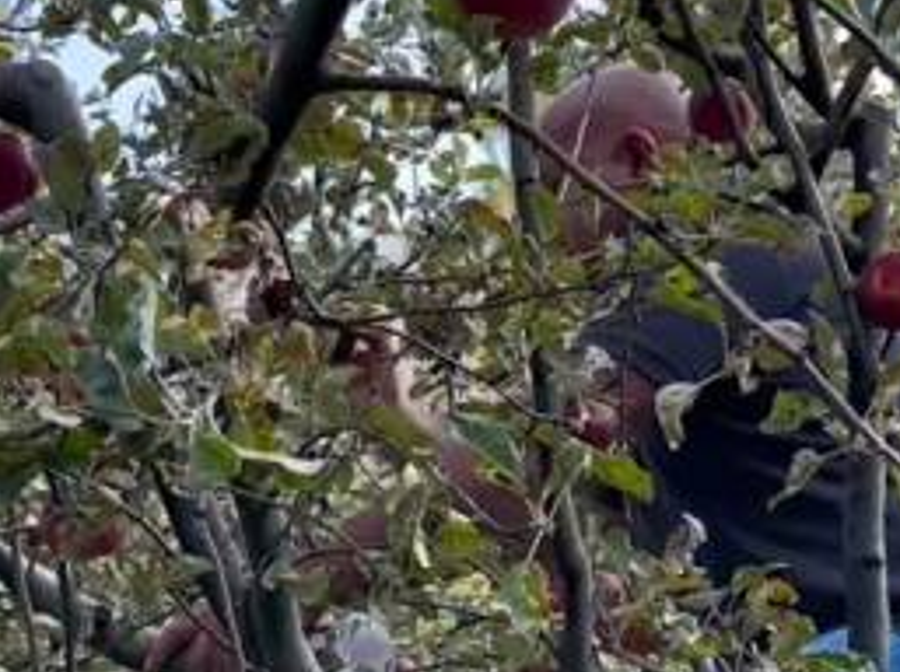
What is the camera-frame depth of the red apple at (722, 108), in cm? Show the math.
Edges: (689, 112), (756, 112)
Actual size across the view ≈ 6.0 cm
Apparent size = 756 - 689 = 67 px
Focal length ≈ 2050 px
Depth = focal length * actual size / apparent size = 2050 * 6.0 / 67 = 183.6 cm
